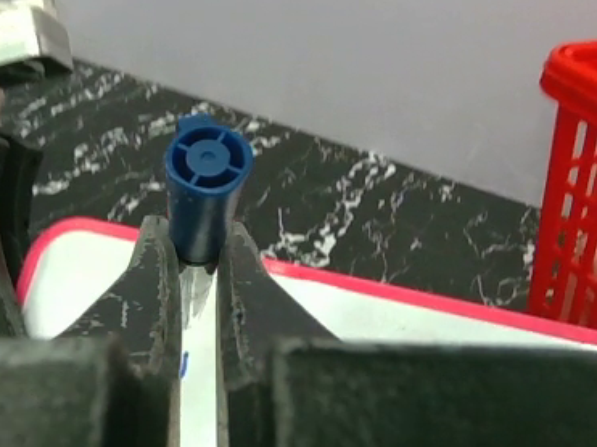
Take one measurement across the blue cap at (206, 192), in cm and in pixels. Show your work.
True size ≈ 1.1 cm
Endpoints: (168, 179), (237, 203)
Apparent size = √((237 - 168)² + (203 - 179)²) = 73 px
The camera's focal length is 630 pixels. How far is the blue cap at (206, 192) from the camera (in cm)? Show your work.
Depth = focal length · true size / apparent size = 630 · 1.1 / 73 = 9.5 cm
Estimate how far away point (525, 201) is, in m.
0.655
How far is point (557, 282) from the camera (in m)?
0.416
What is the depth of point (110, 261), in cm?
28.8
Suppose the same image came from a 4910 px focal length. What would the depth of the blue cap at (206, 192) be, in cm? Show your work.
Depth = focal length · true size / apparent size = 4910 · 1.1 / 73 = 74.0 cm
